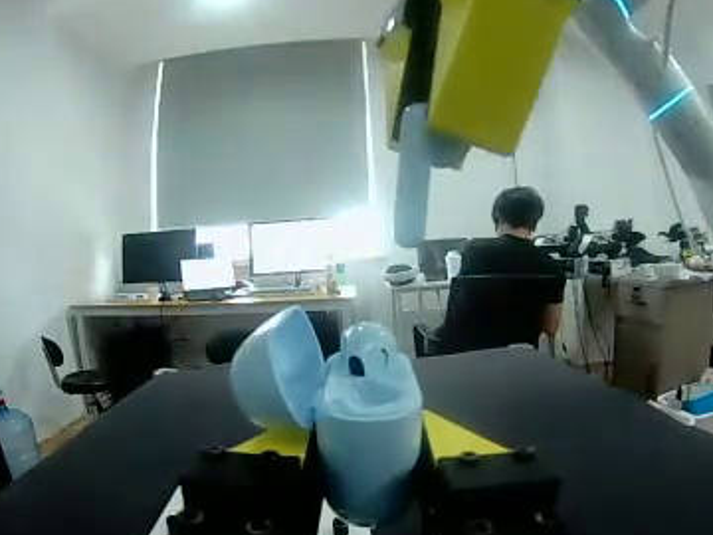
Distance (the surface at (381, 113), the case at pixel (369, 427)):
2.80 m
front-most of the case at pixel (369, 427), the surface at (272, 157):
the case at pixel (369, 427)
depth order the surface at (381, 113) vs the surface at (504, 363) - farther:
the surface at (381, 113)
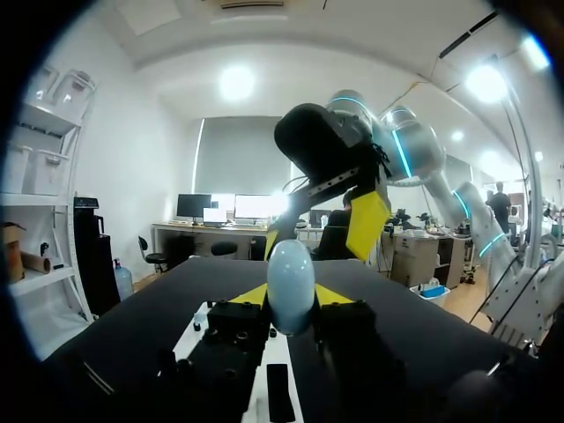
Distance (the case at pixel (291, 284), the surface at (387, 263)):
2.14 m
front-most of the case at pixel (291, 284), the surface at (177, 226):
the case at pixel (291, 284)
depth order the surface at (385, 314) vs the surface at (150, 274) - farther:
the surface at (150, 274)
